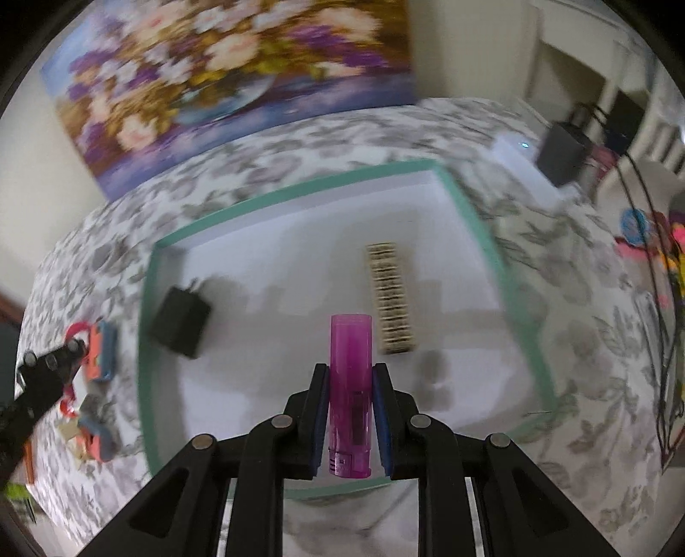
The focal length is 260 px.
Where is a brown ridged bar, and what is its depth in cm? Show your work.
Position in the image: (390, 298)
Opposite edges: (374, 300), (405, 295)
Size in the image = sqrt((405 - 374)^2 + (300 - 295)^2) = 31 px
Physical size: about 2.1 cm
Distance from the camera = focal length * physical size / size in the image = 260 * 2.1 / 31 = 17.6 cm
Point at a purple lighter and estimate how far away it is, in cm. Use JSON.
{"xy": [350, 386], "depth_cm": 11.3}
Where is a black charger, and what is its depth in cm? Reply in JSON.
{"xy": [182, 321], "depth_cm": 17.3}
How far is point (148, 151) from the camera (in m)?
0.29
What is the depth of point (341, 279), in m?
0.20
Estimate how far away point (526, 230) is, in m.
0.21
